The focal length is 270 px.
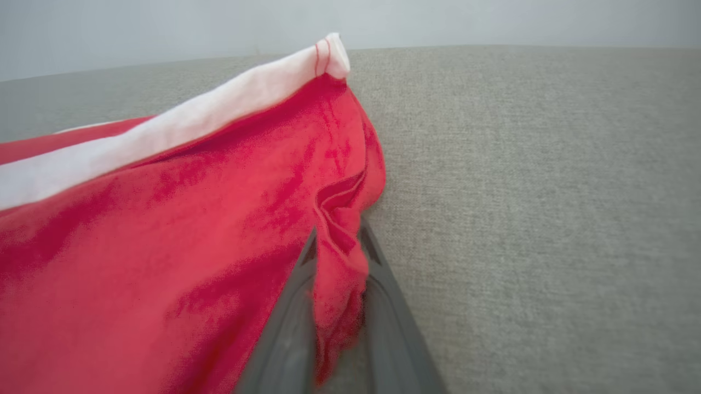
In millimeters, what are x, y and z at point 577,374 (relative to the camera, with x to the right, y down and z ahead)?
(64, 44, 73)

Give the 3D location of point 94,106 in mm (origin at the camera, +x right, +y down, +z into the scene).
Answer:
(-228, -98, 226)

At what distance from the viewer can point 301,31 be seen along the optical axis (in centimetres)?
35.0

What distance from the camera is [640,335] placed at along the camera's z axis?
0.248ft

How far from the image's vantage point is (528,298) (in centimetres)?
8.4

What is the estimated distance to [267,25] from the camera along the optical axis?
0.350m

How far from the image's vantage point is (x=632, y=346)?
0.074 m

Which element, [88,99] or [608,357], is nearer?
[608,357]

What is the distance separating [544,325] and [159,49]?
0.555 metres

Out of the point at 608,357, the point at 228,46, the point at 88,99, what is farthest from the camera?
the point at 228,46

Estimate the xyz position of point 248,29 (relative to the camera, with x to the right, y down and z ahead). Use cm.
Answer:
(-14.1, -25.7, 35.7)

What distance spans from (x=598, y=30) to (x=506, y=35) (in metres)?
0.103

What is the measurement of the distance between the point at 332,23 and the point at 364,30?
0.138 ft

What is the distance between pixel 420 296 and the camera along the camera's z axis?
0.089 meters

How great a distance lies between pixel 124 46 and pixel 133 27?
0.044 meters

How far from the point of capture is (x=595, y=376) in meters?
0.072

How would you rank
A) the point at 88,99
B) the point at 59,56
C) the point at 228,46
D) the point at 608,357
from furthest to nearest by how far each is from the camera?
1. the point at 59,56
2. the point at 228,46
3. the point at 88,99
4. the point at 608,357

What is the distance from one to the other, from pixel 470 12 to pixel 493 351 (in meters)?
0.373

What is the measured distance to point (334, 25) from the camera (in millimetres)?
339

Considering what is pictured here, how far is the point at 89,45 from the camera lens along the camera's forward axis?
1.319ft

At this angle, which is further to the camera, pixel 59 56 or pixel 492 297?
pixel 59 56

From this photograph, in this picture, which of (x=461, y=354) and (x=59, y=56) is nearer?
(x=461, y=354)
